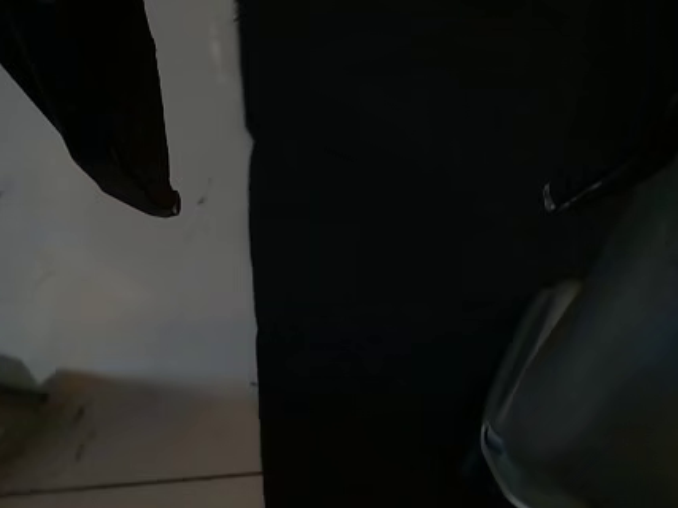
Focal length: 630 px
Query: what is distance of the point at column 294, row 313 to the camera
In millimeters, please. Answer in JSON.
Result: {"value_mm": 585}
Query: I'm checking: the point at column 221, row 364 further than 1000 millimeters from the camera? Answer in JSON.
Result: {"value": false}
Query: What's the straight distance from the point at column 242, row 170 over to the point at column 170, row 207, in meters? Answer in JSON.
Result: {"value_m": 0.542}
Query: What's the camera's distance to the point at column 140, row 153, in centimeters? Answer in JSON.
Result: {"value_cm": 9.6}
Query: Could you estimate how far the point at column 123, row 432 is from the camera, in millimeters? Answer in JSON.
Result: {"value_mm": 559}
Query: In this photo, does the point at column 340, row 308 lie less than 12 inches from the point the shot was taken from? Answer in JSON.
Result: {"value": false}
